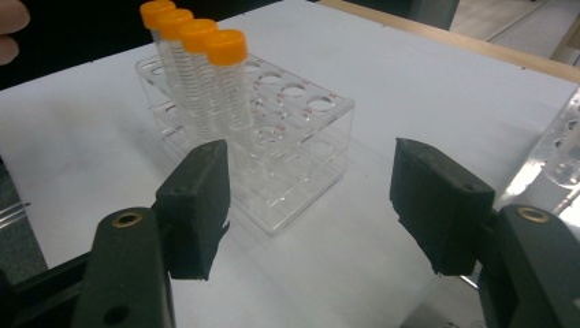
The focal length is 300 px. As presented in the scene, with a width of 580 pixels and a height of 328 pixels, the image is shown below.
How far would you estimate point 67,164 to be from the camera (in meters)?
0.259

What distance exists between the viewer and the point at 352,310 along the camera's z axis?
0.560ft

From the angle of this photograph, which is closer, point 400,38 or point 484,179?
point 484,179

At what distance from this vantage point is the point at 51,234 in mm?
210

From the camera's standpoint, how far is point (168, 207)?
7.2 cm

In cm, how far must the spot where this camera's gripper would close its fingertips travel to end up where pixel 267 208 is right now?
8.2

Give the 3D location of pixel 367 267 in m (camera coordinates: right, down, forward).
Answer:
(0.050, 0.066, 0.189)

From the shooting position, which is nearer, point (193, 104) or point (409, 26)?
point (193, 104)

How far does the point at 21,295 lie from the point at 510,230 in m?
0.102

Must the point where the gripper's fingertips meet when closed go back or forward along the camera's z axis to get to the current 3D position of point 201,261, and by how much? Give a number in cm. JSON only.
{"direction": "back", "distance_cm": 3.6}

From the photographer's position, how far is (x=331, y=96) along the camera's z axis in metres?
0.199

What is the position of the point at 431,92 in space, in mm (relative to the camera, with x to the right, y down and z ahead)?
(158, -80, 330)

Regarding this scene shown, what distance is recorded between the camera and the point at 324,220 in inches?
8.44

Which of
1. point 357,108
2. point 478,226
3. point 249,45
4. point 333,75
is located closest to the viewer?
point 478,226

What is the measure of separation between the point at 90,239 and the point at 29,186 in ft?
0.294

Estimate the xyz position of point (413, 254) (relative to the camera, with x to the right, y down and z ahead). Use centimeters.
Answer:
(8.2, 6.0, 19.5)

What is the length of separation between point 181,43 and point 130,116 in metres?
0.183

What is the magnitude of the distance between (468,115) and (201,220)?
30.8cm

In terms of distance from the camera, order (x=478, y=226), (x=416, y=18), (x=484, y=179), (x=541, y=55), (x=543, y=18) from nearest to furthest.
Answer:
(x=478, y=226)
(x=484, y=179)
(x=416, y=18)
(x=541, y=55)
(x=543, y=18)

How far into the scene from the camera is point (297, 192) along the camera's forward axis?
221mm

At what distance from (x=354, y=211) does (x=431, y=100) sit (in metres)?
0.178

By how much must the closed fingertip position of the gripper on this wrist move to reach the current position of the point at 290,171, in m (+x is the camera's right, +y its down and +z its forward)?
(-0.008, -0.001, 0.090)

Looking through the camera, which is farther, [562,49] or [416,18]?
[416,18]

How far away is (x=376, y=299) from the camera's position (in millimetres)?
175

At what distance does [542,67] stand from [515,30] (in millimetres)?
2387

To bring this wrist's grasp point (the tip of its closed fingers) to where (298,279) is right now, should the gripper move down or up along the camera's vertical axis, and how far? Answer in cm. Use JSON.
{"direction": "down", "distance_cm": 6.5}

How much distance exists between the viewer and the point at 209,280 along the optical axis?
0.185 meters
